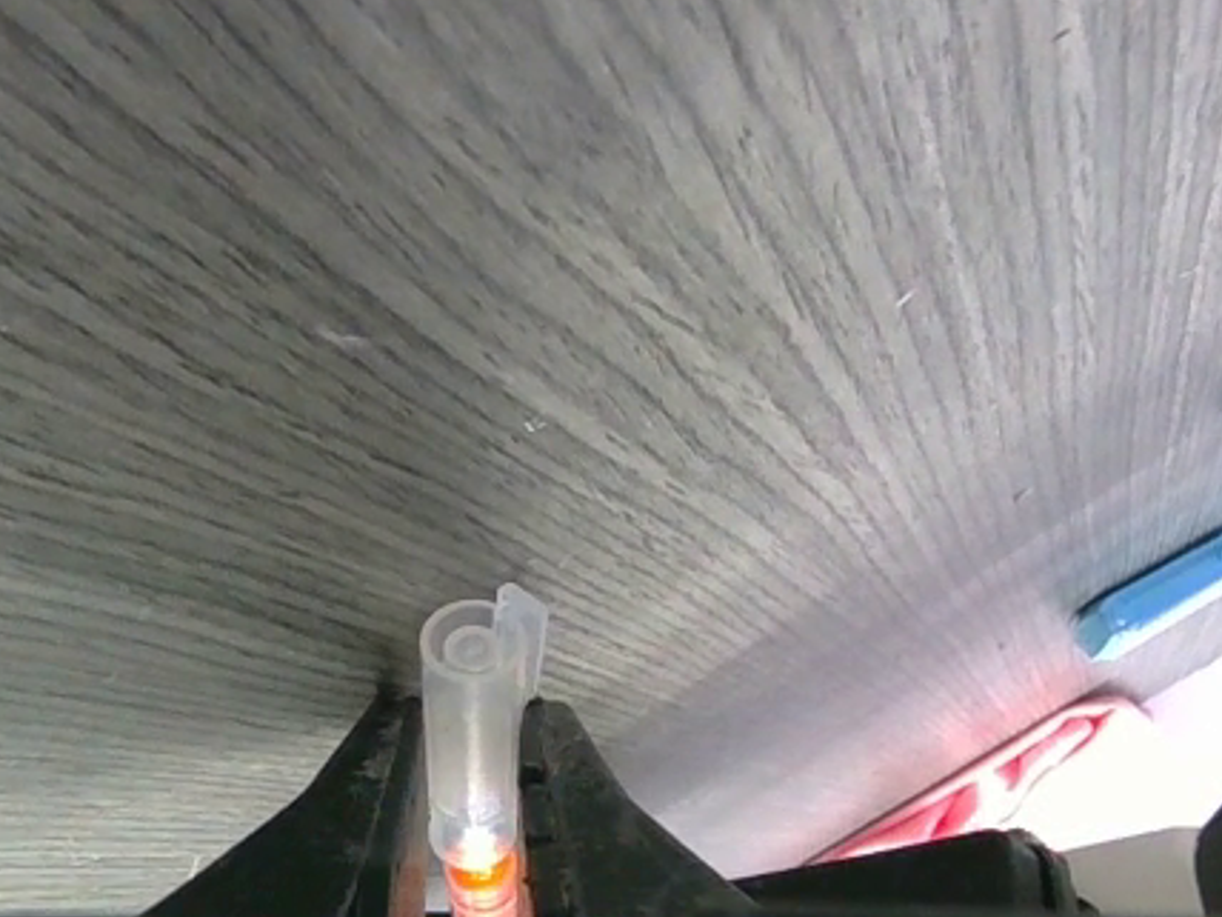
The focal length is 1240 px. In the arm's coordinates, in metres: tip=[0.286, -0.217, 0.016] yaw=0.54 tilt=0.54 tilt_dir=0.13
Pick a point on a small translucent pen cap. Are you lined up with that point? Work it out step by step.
Small translucent pen cap: pixel (483, 635)
Where the gripper would land: (444, 680)
Error right in the image ≈ 0.003 m
Error up in the image ≈ 0.017 m
Image right, in the arm's axes = (cos(yaw), sin(yaw)) = (cos(0.54), sin(0.54)) = (0.858, 0.514)
Image up, in the arm's axes = (-sin(yaw), cos(yaw)) = (-0.514, 0.858)
Move = error right × image right + error up × image up = 0.003 × (0.858, 0.514) + 0.017 × (-0.514, 0.858) = (-0.006, 0.016) m
Goal = tip + move = (0.286, -0.217) + (-0.006, 0.016) = (0.280, -0.201) m
Length of the move = √((-0.006)² + 0.016²) = 0.017 m
Lined up (within 0.02 m)? 0.017 < 0.02, so yes
